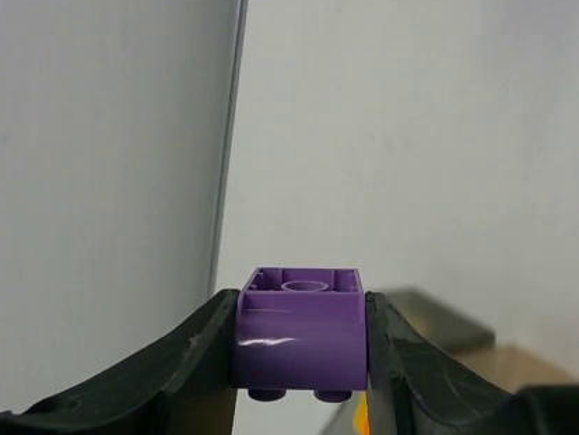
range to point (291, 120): 483 mm
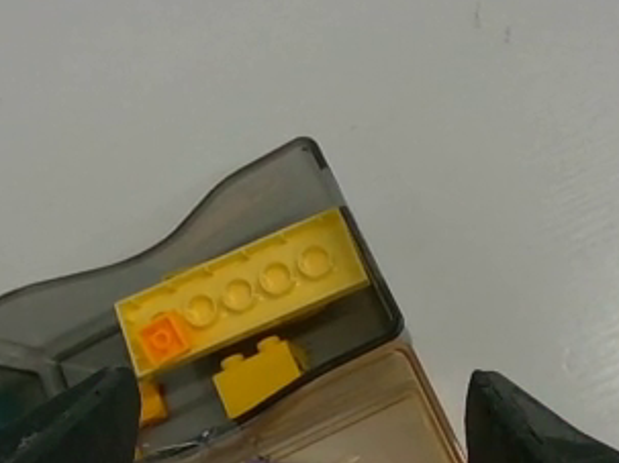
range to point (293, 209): 309 mm
